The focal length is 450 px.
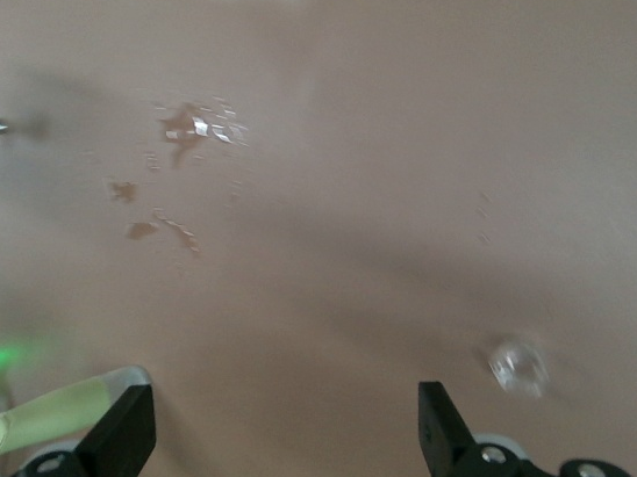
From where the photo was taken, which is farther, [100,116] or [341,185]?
[100,116]

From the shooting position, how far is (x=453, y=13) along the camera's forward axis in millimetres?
550

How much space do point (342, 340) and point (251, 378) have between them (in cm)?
17.0

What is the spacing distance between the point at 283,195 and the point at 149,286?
12.41 inches

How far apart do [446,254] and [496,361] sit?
0.450ft

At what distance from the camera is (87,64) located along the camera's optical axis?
87.7 cm

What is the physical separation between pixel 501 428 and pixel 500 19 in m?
0.484

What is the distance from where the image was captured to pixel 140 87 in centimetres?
80.8

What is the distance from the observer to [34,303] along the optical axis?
0.958 m

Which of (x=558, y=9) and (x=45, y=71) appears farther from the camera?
(x=45, y=71)

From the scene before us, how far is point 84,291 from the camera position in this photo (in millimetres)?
880

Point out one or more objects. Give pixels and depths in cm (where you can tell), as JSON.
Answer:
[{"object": "tall pale yellow-green bottle", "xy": [61, 411], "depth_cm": 65.0}, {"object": "tiny clear glass cup", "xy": [519, 365]}]

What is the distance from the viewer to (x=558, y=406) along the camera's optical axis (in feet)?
1.642

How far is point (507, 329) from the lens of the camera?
524 millimetres

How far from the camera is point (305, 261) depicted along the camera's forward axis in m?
0.650

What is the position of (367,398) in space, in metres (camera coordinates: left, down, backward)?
(-0.066, 0.214, -0.605)

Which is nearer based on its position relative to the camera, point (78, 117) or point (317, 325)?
point (317, 325)

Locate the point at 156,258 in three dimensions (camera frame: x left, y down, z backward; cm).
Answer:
(28.4, 3.4, -78.8)
